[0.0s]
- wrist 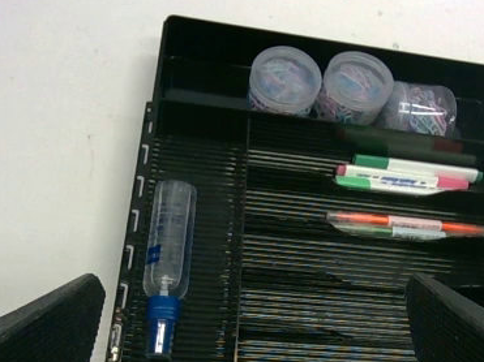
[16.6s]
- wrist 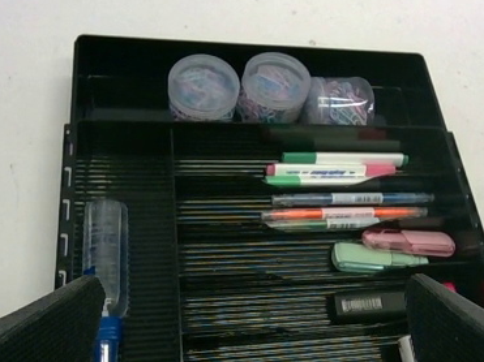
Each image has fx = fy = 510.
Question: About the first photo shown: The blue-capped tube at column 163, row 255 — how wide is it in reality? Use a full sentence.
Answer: The breadth of the blue-capped tube at column 163, row 255 is about 3.1 cm.

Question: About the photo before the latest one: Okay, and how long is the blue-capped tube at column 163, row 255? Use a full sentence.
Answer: Based on the photo, the length of the blue-capped tube at column 163, row 255 is estimated at 13.0 cm.

